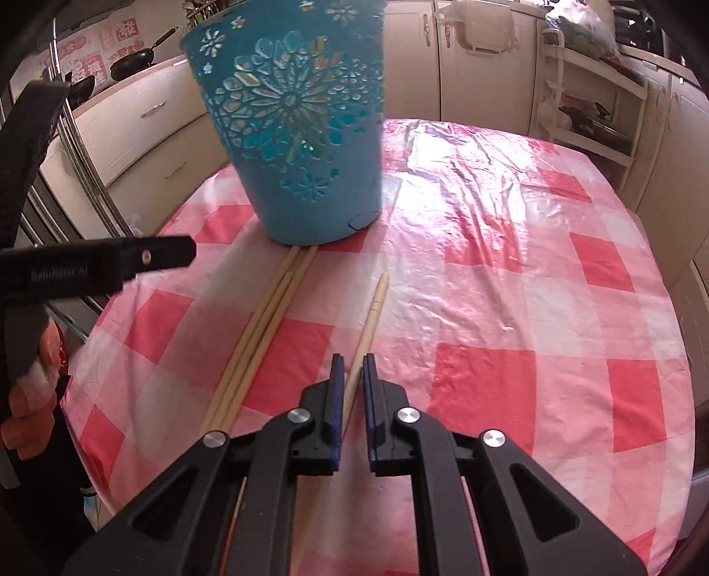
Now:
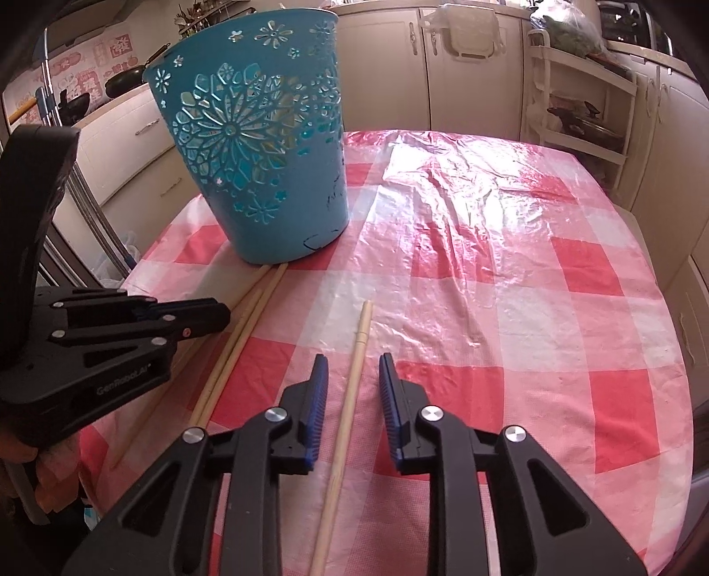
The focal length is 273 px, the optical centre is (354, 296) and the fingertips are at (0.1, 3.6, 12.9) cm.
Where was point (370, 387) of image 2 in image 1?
[413, 368]
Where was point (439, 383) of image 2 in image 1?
[478, 365]
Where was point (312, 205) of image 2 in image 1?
[359, 185]
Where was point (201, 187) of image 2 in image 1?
[239, 162]
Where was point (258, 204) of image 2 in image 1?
[308, 181]
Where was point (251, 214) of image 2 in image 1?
[299, 191]
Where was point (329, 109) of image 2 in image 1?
[380, 91]
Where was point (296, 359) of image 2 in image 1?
[336, 341]
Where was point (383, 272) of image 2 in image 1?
[418, 256]
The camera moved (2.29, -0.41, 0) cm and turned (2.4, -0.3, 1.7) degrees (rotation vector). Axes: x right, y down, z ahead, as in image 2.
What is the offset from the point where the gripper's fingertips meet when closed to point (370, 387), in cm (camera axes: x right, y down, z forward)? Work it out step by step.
Same point in image 1: (413, 368)
Lens distortion: small
Without the rotation = (413, 368) rotated by (-2.4, 0.3, -1.7) degrees = (418, 379)
Shift in x = 418 - 370 = 48 px
Pixels from centre = 418 - 354 = 64 px
Depth = (focal length × move right - pixels from centre × move ahead) / shift = (273 × 2.29 - 64 × 0) / 48 = (625.17 - 0) / 48 = 625.17 / 48 = 13.0 cm
Right of the camera ≈ 0.8 cm
Down from the camera ≈ 4.5 cm
Offset = (right, down, depth) - fingertips = (0.8, 4.5, 13.0) - (0.1, 3.6, 12.9) = (0.7, 0.9, 0.1) cm
Between the fingers? yes
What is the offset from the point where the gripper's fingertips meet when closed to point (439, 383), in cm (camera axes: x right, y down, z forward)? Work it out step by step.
Same point in image 1: (478, 365)
Lens distortion: too large to triangulate
Estimated depth ≈ 12.1 cm
Right of the camera ≈ 4.1 cm
Down from the camera ≈ 4.2 cm
Offset = (right, down, depth) - fingertips = (4.1, 4.2, 12.1) - (0.1, 3.6, 12.9) = (4.0, 0.6, -0.8) cm
Between the fingers? maybe
